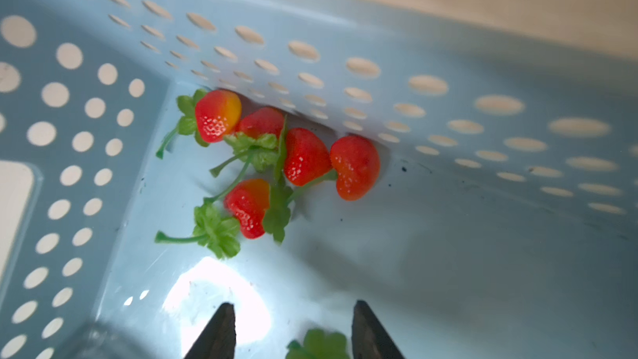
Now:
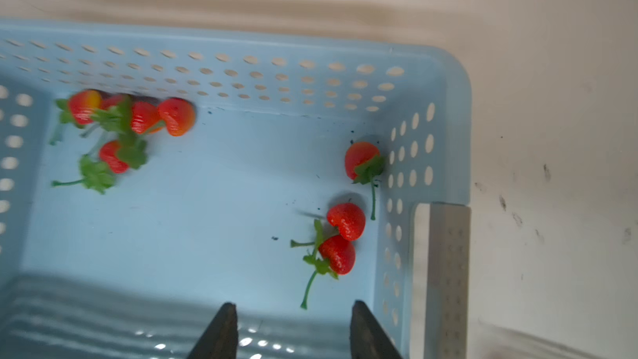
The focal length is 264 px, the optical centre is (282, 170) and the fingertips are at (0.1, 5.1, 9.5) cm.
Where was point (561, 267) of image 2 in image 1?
out of view
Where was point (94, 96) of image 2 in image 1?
[233, 104]
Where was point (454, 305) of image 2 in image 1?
out of view
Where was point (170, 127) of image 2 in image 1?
[341, 185]
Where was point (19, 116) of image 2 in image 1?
[125, 112]
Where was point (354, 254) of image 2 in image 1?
out of view
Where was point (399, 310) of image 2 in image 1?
out of view
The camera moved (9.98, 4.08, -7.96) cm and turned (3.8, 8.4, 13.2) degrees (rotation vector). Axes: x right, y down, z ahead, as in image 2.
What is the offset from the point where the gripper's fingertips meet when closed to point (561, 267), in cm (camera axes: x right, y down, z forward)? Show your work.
Same point in image 1: out of view, so can't triangulate
Estimated depth: about 18.8 cm
Right of the camera: about 19.9 cm
Down from the camera: about 6.4 cm
From the fingertips = (right, down, depth) - fingertips = (19.9, 6.4, 18.8) - (0.1, 5.1, 9.5) = (19.8, 1.3, 9.3) cm
Would the fingertips close on that exact spot? no
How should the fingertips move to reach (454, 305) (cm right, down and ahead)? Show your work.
Same point in image 1: out of view, so can't triangulate
Estimated depth: about 11.3 cm
Right of the camera: about 7.4 cm
Down from the camera: about 5.4 cm
From the fingertips = (right, down, depth) - fingertips = (7.4, 5.4, 11.3) - (0.1, 5.1, 9.5) = (7.3, 0.3, 1.8) cm
Would the fingertips close on that exact spot? no
